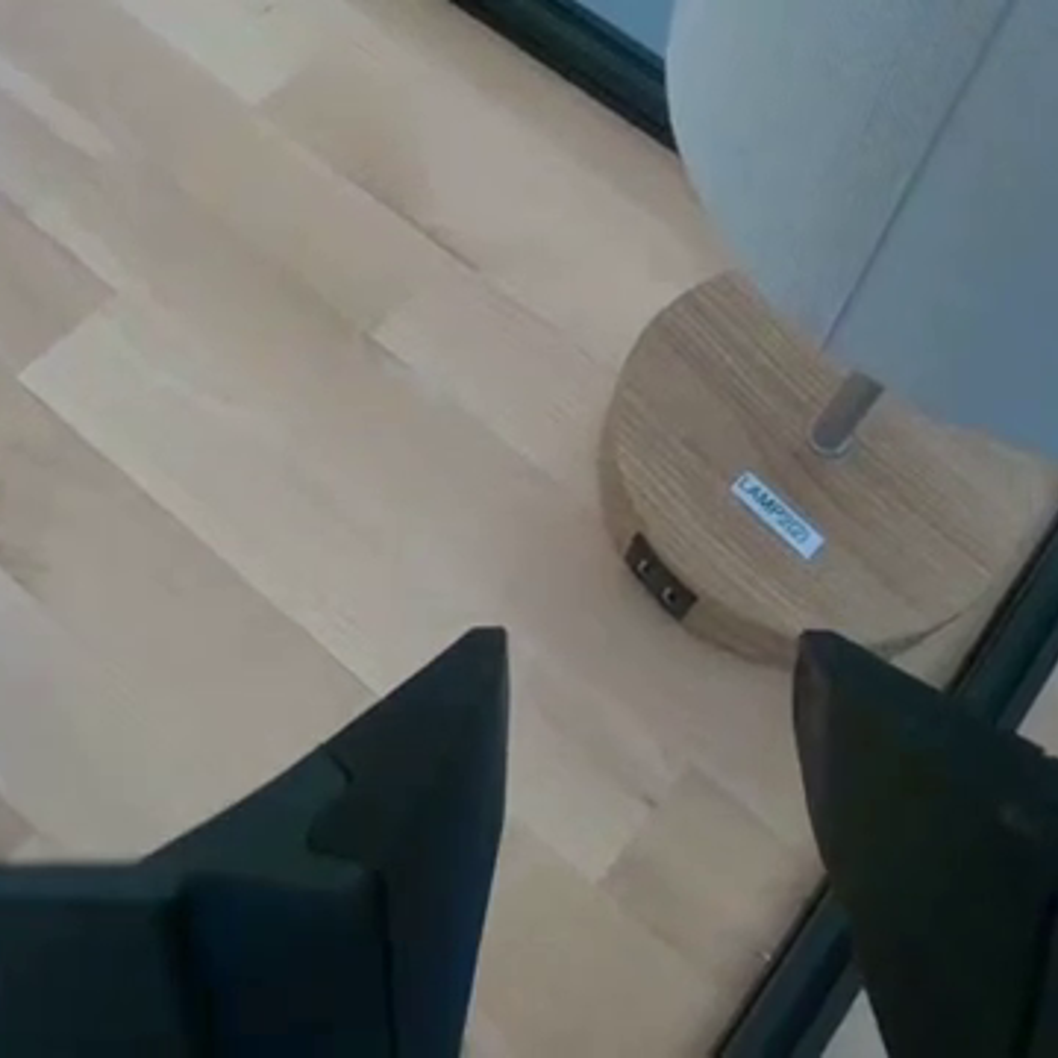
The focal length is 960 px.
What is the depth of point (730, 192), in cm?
15.7
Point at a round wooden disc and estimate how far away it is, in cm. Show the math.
Position in the image: (918, 504)
Endpoints: (617, 394), (965, 608)
Span in the image = √((965 − 617)² + (608 − 394)²) = 409 px
True span ≈ 12.8 cm
Distance from the camera = focal length × true span / span in the image = 960 × 12.8 / 409 = 30.0 cm
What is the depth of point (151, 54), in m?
0.384
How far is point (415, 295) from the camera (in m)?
0.355
